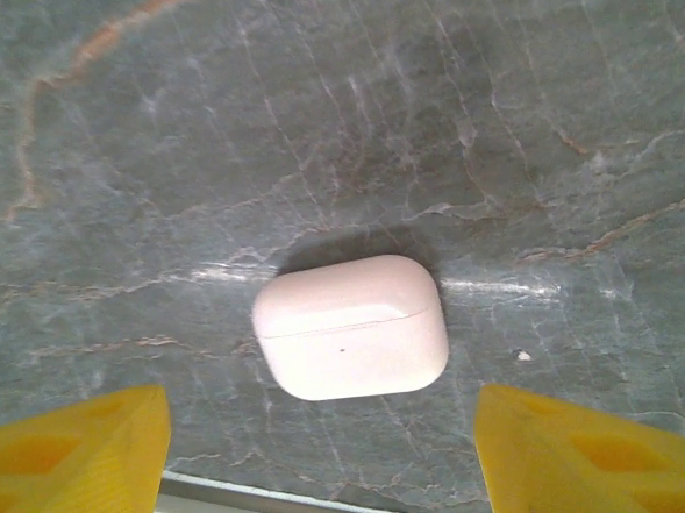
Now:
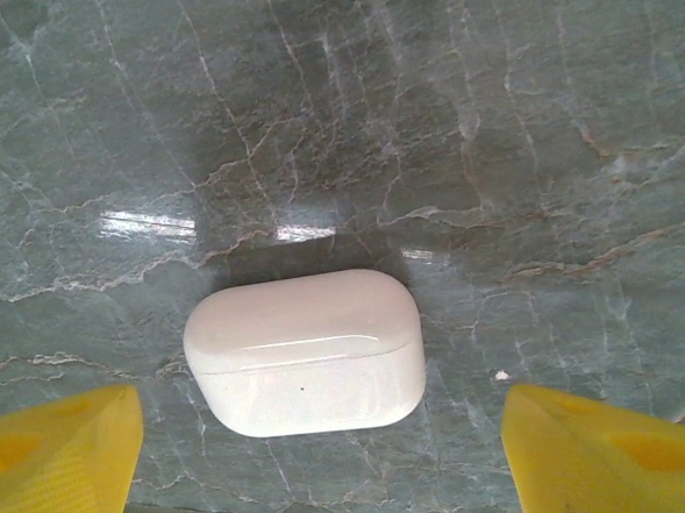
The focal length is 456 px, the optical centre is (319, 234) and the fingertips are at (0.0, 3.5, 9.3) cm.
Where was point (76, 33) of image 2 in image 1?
[183, 90]
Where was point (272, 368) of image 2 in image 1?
[317, 332]
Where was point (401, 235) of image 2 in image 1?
[422, 228]
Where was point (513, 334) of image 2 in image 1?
[529, 315]
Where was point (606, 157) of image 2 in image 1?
[586, 154]
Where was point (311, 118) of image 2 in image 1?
[345, 138]
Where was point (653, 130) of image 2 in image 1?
[622, 130]
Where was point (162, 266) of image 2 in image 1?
[237, 260]
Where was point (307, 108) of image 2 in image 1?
[342, 131]
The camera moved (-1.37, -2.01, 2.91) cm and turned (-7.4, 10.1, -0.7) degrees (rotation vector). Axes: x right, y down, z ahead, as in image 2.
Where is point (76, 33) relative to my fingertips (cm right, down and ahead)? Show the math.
Same point in image 1: (183, 90)
Lens distortion: small
With the camera's turn undone = (183, 90) rotated by (7.4, -10.1, 0.7) degrees = (81, 6)
Shift in y = 6 - 33 = -27 px
Pixels from centre = 6 - 234 = -228 px
Depth = (focal length * move down - pixels from centre * move ahead) / shift = (456 * (-2.01) - (-228) * 2.91) / (-27) = (-916.56 - (-663.48)) / (-27) = -253.08 / (-27) = 9.4 cm
Right of the camera = (x - centre x) * depth / focal length = (76 - 319) * 9.4 / 456 = -5.0 cm
Down from the camera = (y - centre y) * depth / focal length = (33 - 234) * 9.4 / 456 = -4.1 cm
From the fingertips = (right, down, depth) - fingertips = (-5.0, -4.1, 9.4) - (0.0, 3.5, 9.3) = (-5.0, -7.6, 0.1) cm
If I closed now, would that point be between the fingertips? no
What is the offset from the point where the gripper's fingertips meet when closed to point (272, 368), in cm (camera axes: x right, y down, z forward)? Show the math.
Same point in image 1: (317, 332)
Lens distortion: small
With the camera's turn undone = (317, 332) rotated by (7.4, -10.1, 0.7) degrees = (236, 272)
Shift in y = 272 - 368 = -96 px
Pixels from centre = 272 - 234 = 38 px
Depth = (focal length * move down - pixels from centre * move ahead) / shift = (456 * (-2.01) - 38 * 2.91) / (-96) = (-916.56 - 110.58) / (-96) = -1027.14 / (-96) = 10.7 cm
Right of the camera = (x - centre x) * depth / focal length = (272 - 319) * 10.7 / 456 = -1.1 cm
Down from the camera = (y - centre y) * depth / focal length = (368 - 234) * 10.7 / 456 = 3.1 cm
From the fingertips = (right, down, depth) - fingertips = (-1.1, 3.1, 10.7) - (0.0, 3.5, 9.3) = (-1.1, -0.4, 1.4) cm
If I closed now, would that point be between the fingertips? maybe
